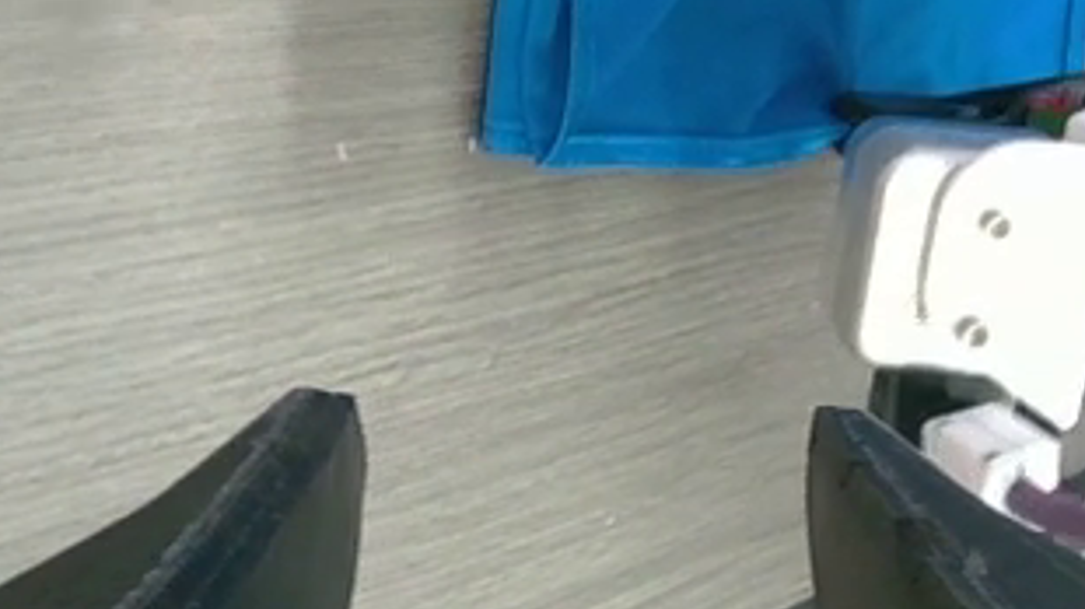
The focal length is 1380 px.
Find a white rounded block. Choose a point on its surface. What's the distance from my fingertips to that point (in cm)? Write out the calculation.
Where the fingertips would meet: at (578, 414), depth ≈ 14.9 cm
White rounded block: at (988, 243), depth ≈ 23.6 cm
Forward = object depth − fingertip depth = 23.6 − 14.9 = 8.7 cm
Right of the fingertips ≈ 6.9 cm
Down from the fingertips ≈ -1.9 cm
Straight-line distance = √(forward² + right² + down²) = √(8.7² + 6.9² + (-1.9)²) = 11.3 cm
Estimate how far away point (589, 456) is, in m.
0.38
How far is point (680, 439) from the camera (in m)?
0.40
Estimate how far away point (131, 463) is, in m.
0.29
